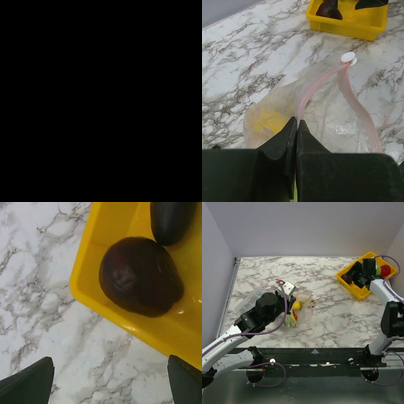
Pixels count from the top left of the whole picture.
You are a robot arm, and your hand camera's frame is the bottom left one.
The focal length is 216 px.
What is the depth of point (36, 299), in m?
0.367
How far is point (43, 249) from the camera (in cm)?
34.0
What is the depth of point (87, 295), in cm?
23.2
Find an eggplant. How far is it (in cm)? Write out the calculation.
Position in the image: (173, 218)
Edge pixels: (151, 222), (191, 222)
Size in pixels = 191 − 151 = 40 px
Actual size ≈ 3.7 cm
Distance from the camera = focal length × actual size / size in pixels = 216 × 3.7 / 40 = 20.0 cm
